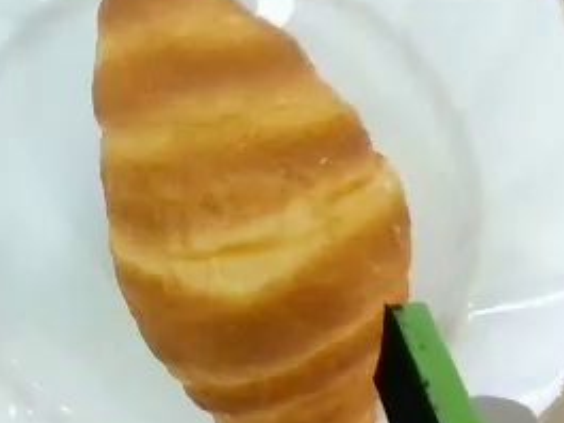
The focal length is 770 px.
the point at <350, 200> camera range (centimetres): 16.7
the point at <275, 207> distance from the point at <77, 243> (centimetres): 6.7
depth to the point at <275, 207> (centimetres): 16.2
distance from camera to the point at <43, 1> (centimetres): 17.9
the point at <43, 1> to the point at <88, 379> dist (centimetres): 10.7
